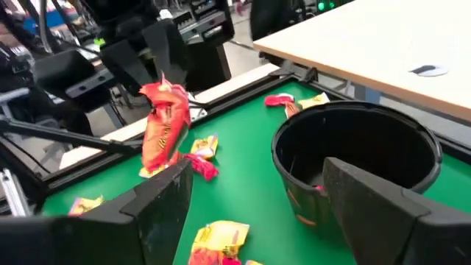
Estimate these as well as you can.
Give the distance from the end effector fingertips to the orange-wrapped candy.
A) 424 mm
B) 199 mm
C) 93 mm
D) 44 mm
C
